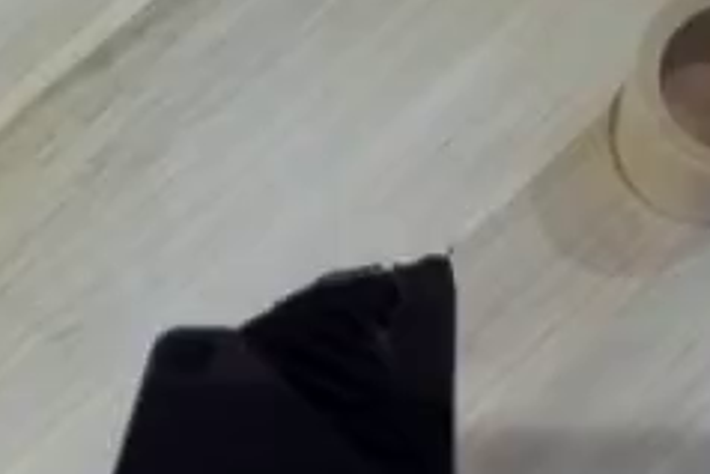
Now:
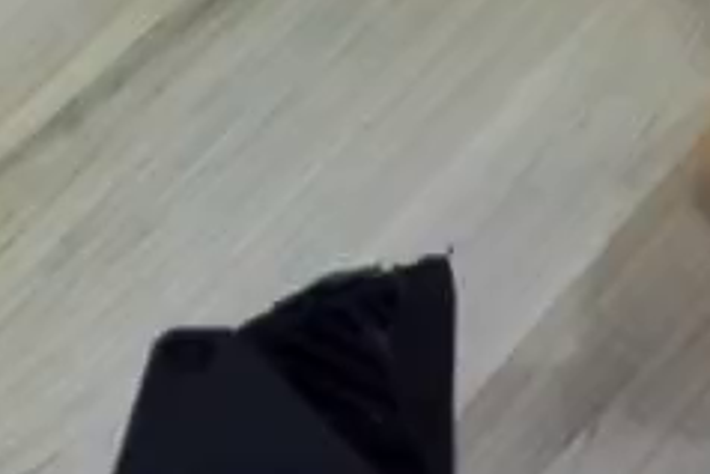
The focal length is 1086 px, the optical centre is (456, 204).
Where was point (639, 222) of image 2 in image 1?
[531, 191]
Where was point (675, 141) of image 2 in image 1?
[570, 128]
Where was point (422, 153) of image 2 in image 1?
[371, 116]
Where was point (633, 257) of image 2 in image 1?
[521, 220]
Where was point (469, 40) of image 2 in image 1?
[421, 23]
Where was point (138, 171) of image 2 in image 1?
[152, 108]
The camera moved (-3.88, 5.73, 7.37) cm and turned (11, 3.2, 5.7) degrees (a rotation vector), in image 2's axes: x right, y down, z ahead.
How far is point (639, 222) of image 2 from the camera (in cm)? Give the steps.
In image 1: (531, 191)
Lens distortion: small
Corrected for the turn = (531, 191) rotated by (-11, -3.2, -5.7) degrees = (480, 397)
Disparity in y = 397 - 222 = 175 px
Pixels from centre = 397 - 204 = 193 px
Depth = (focal length * move down - pixels from centre * move ahead) / disparity = (1086 * 5.73 - 193 * 7.37) / 175 = (6222.78 - 1422.41) / 175 = 4800.37 / 175 = 27.4 cm
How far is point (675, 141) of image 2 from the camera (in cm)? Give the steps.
In image 1: (570, 128)
Lens distortion: small
Corrected for the turn = (570, 128) rotated by (-11, -3.2, -5.7) degrees = (512, 329)
Disparity in y = 329 - 141 = 188 px
Pixels from centre = 329 - 204 = 125 px
Depth = (focal length * move down - pixels from centre * move ahead) / disparity = (1086 * 5.73 - 125 * 7.37) / 188 = (6222.78 - 921.25) / 188 = 5301.53 / 188 = 28.2 cm
